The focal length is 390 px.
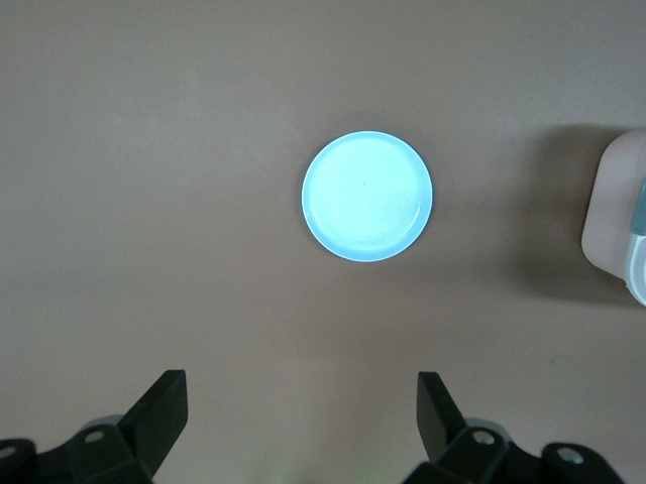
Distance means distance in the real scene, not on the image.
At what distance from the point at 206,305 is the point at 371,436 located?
1.156ft

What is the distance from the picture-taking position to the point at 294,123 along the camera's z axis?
56.3 centimetres

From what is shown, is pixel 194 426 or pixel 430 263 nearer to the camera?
pixel 430 263

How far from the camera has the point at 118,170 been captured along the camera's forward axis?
0.587 metres

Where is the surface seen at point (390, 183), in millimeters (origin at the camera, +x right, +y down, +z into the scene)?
(93, -92, 567)

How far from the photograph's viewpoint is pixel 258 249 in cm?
60.1

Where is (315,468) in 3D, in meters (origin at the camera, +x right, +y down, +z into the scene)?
(-0.019, 0.385, 0.673)

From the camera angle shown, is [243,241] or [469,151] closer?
[469,151]

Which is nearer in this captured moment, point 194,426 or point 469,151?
point 469,151

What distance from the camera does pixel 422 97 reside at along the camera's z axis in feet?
1.799

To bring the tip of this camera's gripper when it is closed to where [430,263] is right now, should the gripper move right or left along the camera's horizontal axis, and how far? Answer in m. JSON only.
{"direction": "right", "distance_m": 0.169}

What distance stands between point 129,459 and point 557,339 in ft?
2.189

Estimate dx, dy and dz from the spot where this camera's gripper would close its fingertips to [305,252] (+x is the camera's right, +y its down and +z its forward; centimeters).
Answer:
(-2.1, -5.3, 43.5)

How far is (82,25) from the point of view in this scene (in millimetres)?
548

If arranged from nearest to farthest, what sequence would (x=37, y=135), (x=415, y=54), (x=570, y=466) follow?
(x=570, y=466) → (x=415, y=54) → (x=37, y=135)

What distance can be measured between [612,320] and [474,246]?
9.73 inches

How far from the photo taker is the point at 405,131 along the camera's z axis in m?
0.558

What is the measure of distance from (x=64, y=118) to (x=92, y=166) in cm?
7.9

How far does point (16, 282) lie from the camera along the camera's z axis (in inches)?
24.75

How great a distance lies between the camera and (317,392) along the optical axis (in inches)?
25.38

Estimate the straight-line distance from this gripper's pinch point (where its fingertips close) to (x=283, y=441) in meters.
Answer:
0.572

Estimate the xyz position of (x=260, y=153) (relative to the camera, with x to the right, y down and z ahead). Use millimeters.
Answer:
(-96, -136, 573)

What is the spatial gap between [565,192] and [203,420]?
0.681m

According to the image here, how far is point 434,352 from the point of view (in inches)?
24.49

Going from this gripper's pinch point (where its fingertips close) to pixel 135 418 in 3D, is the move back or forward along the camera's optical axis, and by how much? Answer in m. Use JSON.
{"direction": "back", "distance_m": 0.049}

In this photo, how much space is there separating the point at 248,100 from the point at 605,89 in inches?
19.55

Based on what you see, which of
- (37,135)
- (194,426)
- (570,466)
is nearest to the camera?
(570,466)
